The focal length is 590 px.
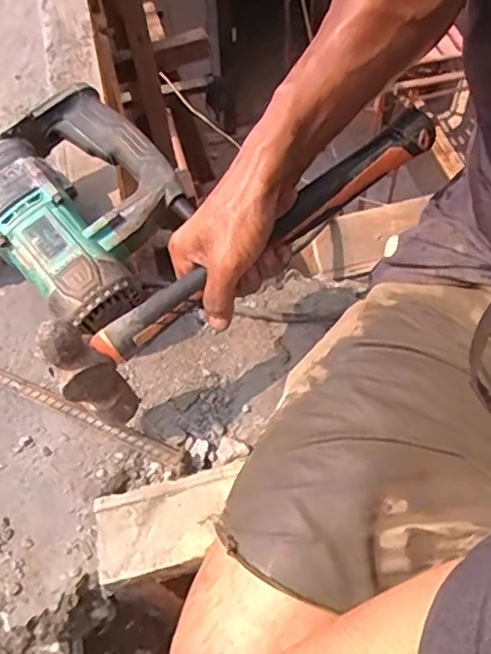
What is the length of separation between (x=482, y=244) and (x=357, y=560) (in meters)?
0.239

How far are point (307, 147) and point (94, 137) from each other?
26.7cm

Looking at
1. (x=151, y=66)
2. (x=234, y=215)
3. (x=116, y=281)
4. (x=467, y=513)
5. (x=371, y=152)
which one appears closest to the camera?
(x=467, y=513)

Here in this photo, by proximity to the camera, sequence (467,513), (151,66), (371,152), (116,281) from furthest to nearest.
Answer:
1. (151,66)
2. (116,281)
3. (371,152)
4. (467,513)

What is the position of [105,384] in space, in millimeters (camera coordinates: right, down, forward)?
(-110, 45, 465)

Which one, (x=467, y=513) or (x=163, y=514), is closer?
(x=467, y=513)

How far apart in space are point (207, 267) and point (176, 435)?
168 millimetres

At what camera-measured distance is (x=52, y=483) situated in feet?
1.674

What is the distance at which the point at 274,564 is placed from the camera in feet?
1.245

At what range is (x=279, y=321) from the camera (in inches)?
23.27

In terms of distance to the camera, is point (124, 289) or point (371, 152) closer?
point (371, 152)

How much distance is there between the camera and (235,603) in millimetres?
378

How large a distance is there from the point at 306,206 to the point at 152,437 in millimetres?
244

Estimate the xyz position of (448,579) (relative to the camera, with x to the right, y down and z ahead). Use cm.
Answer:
(4.2, 5.2, 12.4)

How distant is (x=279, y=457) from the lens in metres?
0.415

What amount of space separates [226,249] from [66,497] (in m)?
0.254

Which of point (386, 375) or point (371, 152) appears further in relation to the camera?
point (371, 152)

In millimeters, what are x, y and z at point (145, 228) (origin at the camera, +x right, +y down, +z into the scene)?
(-97, -96, 571)

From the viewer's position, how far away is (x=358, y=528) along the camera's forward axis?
0.377 meters

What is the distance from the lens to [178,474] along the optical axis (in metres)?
0.511

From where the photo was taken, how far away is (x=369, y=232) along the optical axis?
676mm

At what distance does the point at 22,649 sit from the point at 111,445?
169 mm

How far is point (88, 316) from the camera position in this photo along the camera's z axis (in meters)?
0.522
